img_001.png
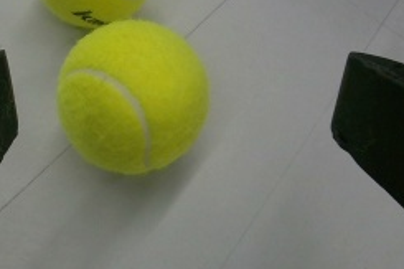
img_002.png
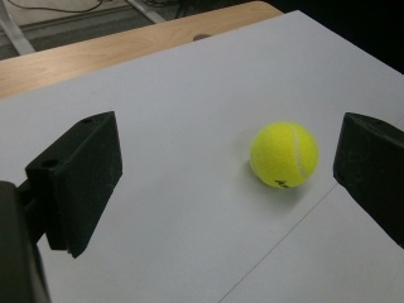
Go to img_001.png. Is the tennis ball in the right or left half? left
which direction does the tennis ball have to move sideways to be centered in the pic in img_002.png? left
